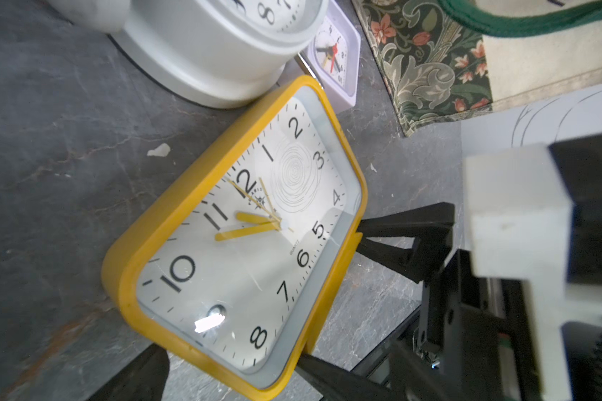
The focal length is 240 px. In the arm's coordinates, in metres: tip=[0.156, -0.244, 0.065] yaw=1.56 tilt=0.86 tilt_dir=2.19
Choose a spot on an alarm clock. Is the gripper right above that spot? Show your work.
Alarm clock: at (225, 270)
Where the gripper would land: (241, 328)
Gap right in the picture ≈ -0.008 m
Gap up in the picture ≈ 0.027 m
Picture right, in the arm's axes = (cos(yaw), sin(yaw)) = (cos(1.56), sin(1.56)) = (0.011, 1.000)
Picture up, in the arm's axes = (-sin(yaw), cos(yaw)) = (-1.000, 0.011)
Move = gap right × picture right + gap up × picture up = -0.008 × (0.011, 1.000) + 0.027 × (-1.000, 0.011) = (-0.027, -0.008) m
Goal = tip + move = (0.156, -0.244) + (-0.027, -0.008) = (0.129, -0.252) m
Distance to move = √((-0.027)² + (-0.008)²) = 0.028 m
Lined up (within 0.02 m)? 0.028 ≥ 0.02, so no
